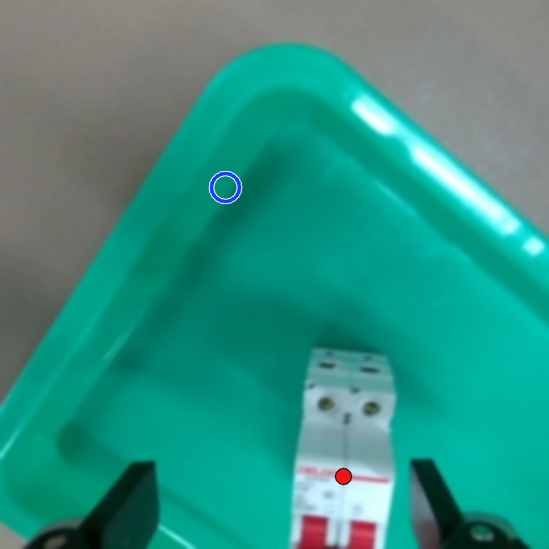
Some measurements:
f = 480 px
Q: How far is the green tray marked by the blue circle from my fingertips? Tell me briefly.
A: 11.8 cm from the fingertips.
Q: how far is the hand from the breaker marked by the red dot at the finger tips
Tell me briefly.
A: Estimated at 2.1 cm.
